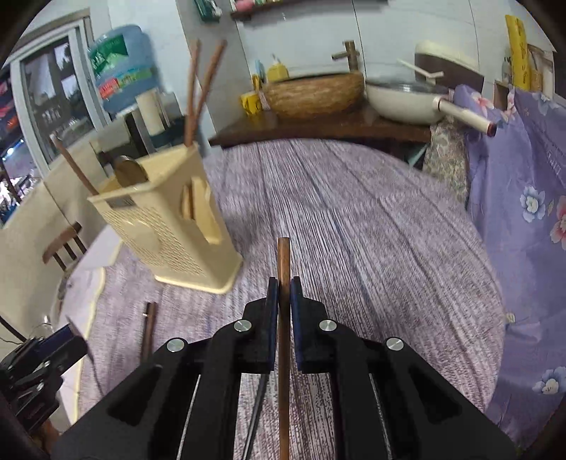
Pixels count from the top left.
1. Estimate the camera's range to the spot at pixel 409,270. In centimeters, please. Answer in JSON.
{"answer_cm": 21.1}
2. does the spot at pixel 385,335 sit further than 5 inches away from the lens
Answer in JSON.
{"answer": true}
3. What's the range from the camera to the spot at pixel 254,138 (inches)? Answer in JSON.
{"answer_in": 28.2}
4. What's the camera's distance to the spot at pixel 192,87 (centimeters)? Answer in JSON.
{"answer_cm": 15.8}
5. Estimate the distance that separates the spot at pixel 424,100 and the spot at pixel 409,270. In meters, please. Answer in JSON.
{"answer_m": 0.502}
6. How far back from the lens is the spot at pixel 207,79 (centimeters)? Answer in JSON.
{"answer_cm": 14.1}
